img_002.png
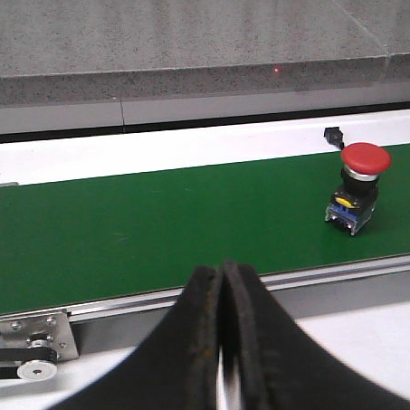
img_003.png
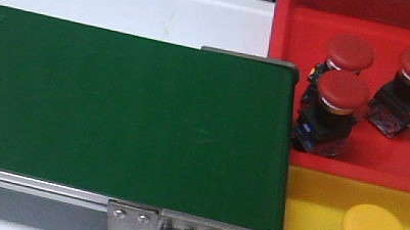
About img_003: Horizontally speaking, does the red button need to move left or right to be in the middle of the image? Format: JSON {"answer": "left"}
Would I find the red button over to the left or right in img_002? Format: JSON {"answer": "right"}
